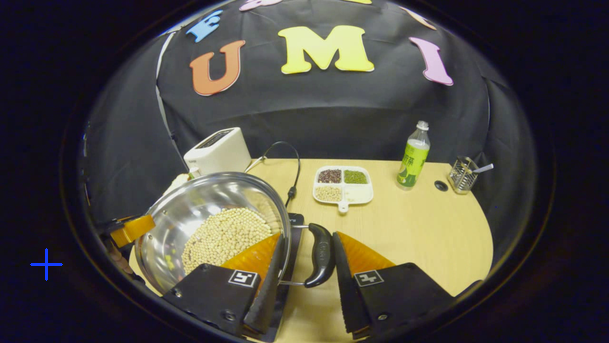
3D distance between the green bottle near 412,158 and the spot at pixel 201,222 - 49.8 centimetres
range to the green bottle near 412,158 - 31.8 centimetres
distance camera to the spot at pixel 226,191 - 23.8 centimetres
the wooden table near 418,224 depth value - 27.5 centimetres
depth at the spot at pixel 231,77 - 45.3 centimetres
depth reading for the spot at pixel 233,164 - 43.5 centimetres
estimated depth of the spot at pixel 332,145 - 62.8 centimetres
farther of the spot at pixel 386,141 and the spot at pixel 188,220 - The spot at pixel 386,141
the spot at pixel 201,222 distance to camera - 21.9 centimetres
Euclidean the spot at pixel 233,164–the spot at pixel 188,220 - 26.0 centimetres
